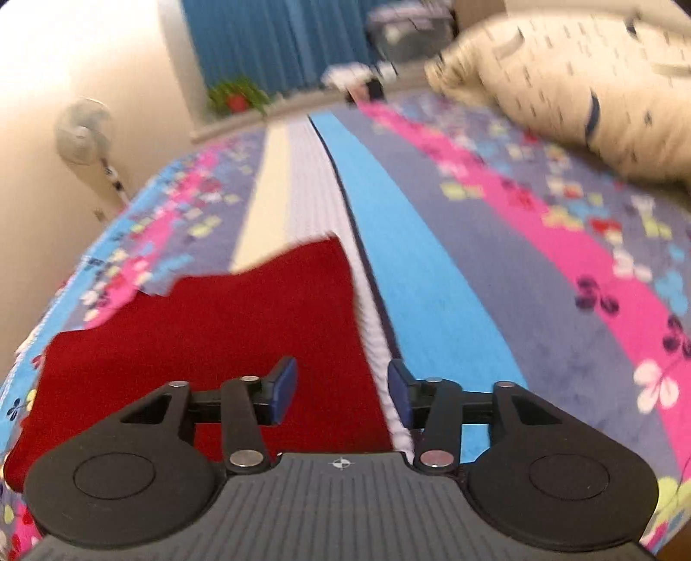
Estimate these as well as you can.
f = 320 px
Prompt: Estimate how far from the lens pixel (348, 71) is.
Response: Approximately 181.1 cm

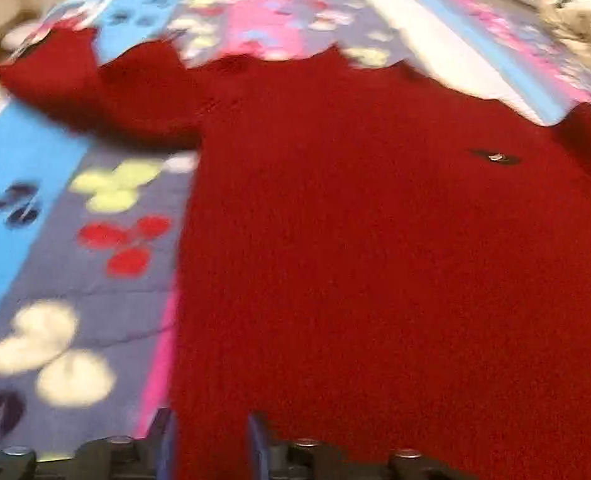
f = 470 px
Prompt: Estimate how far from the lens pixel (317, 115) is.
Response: Approximately 44.8 cm

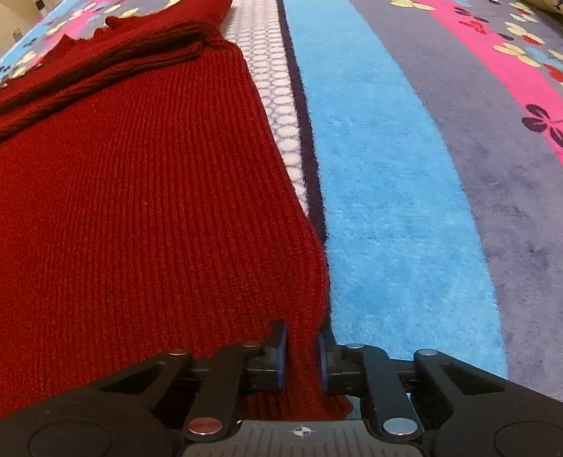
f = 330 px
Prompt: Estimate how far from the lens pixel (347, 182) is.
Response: Approximately 21.5 cm

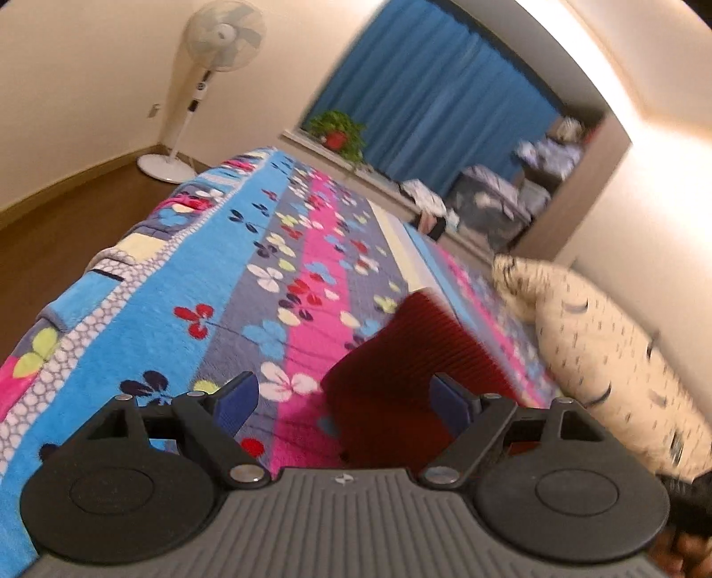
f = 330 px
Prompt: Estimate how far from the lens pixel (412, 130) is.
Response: Approximately 245.1 cm

